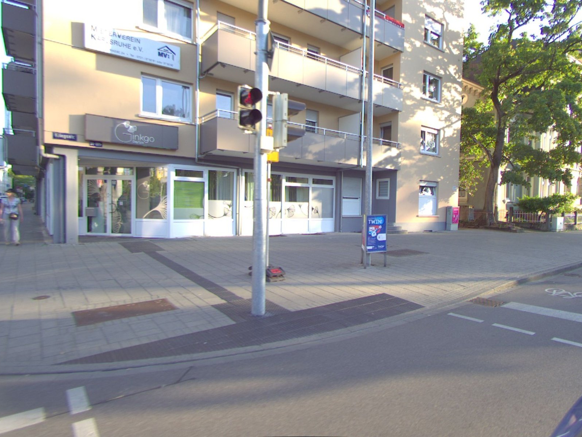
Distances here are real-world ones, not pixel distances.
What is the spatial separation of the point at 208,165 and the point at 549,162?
19.6 m

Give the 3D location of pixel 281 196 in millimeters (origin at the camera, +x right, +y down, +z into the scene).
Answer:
(-390, -931, 15561)

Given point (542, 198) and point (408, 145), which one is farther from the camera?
point (542, 198)

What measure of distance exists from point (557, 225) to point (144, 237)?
24893mm

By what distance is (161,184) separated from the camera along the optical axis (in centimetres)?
1528

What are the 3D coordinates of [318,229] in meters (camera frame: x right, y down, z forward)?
(1.30, 0.49, 16.83)

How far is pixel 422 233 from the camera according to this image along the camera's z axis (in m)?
16.5

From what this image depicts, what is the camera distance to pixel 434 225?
761 inches

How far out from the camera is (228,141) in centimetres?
1209

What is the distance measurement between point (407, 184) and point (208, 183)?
9.85 m

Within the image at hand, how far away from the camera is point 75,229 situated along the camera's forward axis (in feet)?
37.3

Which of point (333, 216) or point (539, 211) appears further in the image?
point (539, 211)

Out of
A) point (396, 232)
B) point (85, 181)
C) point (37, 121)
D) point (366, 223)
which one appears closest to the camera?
point (366, 223)

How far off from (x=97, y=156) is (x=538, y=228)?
82.3ft

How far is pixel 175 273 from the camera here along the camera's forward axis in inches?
294

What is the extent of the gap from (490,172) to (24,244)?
27.7m

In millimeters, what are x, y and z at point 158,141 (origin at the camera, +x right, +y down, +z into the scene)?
(-4422, -2480, 12205)

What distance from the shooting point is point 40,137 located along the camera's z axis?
1071cm

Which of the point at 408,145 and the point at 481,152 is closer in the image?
the point at 408,145

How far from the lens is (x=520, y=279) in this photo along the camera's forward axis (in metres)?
7.71

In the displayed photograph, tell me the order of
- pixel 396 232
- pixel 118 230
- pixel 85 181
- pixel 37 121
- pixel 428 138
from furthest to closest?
pixel 428 138, pixel 396 232, pixel 118 230, pixel 85 181, pixel 37 121

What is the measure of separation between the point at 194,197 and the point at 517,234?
16.1m

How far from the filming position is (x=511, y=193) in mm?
27891
